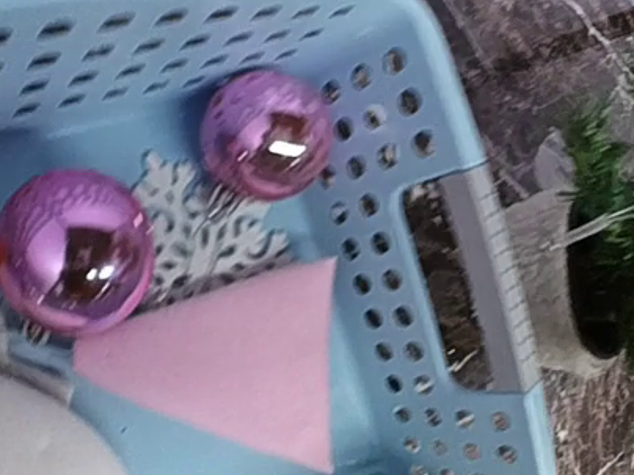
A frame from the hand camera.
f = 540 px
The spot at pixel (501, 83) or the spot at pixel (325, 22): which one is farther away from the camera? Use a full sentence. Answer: Of the two, the spot at pixel (501, 83) and the spot at pixel (325, 22), the farther is the spot at pixel (501, 83).
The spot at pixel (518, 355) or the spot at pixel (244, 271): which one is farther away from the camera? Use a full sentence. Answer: Of the two, the spot at pixel (518, 355) and the spot at pixel (244, 271), the farther is the spot at pixel (244, 271).
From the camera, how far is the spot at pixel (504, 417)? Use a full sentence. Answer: The distance between the camera and the spot at pixel (504, 417) comes out to 17.9 centimetres.
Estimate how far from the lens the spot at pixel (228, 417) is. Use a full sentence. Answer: The picture puts the spot at pixel (228, 417) at a depth of 18.1 centimetres.
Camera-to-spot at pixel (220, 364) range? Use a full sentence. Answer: From where the picture was taken, the spot at pixel (220, 364) is about 18.2 centimetres away.
